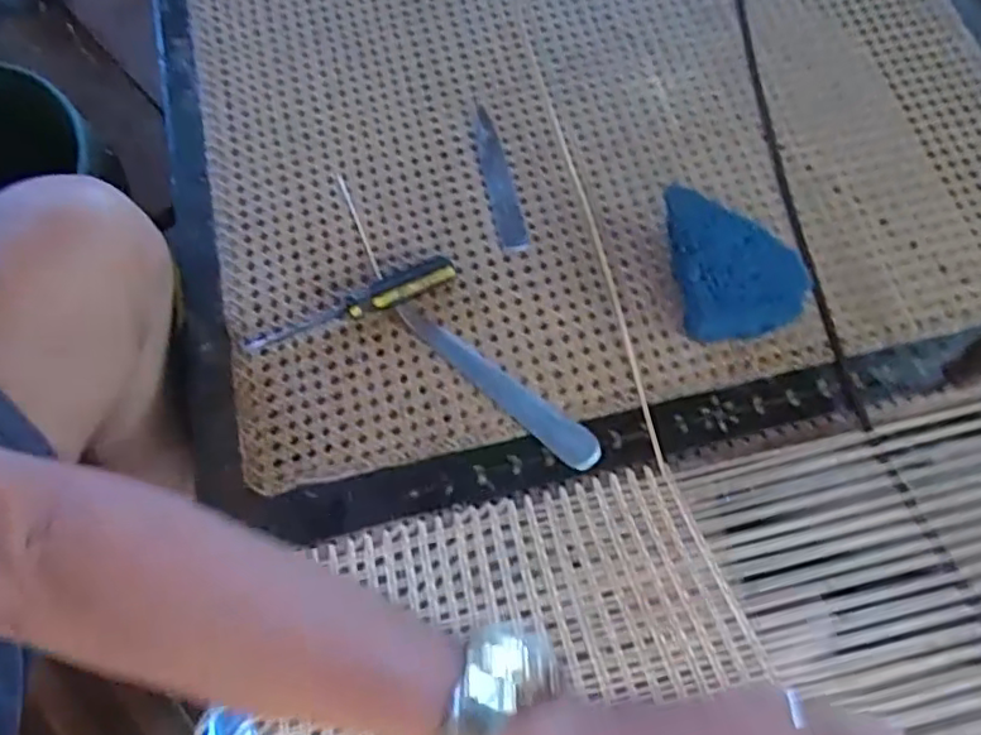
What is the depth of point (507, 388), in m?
0.538
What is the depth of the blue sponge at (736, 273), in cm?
53.6
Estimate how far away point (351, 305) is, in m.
0.538
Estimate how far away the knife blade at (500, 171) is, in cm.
60.5
